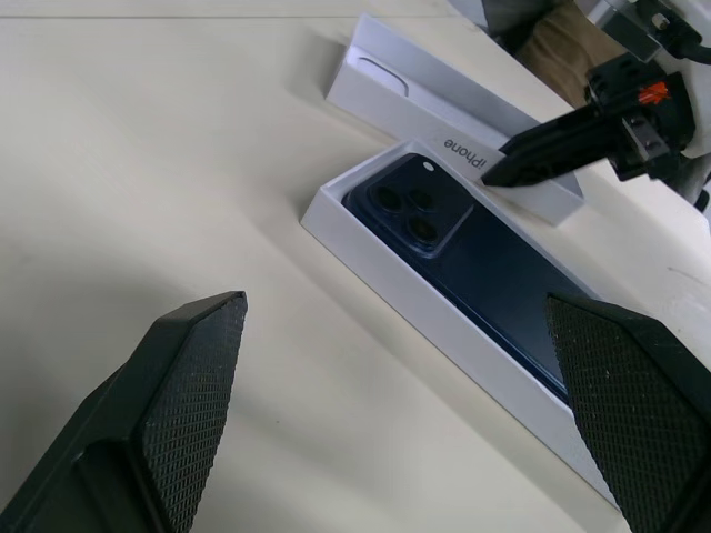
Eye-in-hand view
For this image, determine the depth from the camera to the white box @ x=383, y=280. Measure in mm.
170 millimeters.
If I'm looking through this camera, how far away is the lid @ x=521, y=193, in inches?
11.2 inches.
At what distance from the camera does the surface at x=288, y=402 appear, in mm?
127 millimeters.
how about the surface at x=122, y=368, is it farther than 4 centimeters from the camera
Yes.
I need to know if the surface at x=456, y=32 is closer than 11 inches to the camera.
No.
